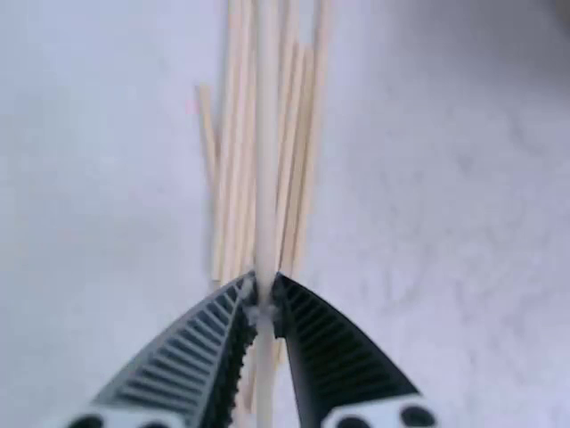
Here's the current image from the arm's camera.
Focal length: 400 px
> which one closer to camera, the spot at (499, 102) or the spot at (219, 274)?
The spot at (499, 102)
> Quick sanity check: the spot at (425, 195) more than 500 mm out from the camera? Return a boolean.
False
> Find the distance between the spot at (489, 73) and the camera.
185 mm
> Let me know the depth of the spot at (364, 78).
191 mm
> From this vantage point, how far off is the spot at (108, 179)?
212 mm
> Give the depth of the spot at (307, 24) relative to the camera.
187 mm
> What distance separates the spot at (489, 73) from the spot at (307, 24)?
86 mm
